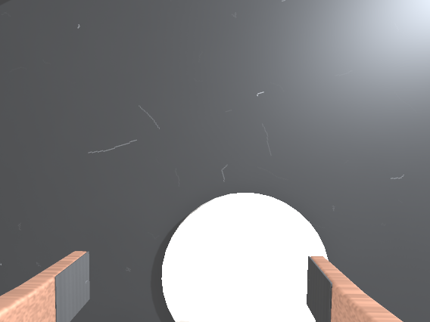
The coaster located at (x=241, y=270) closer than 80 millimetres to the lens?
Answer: no
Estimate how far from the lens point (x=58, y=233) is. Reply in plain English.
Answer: The estimated depth of point (x=58, y=233) from the camera is 131 millimetres.
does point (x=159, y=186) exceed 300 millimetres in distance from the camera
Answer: no
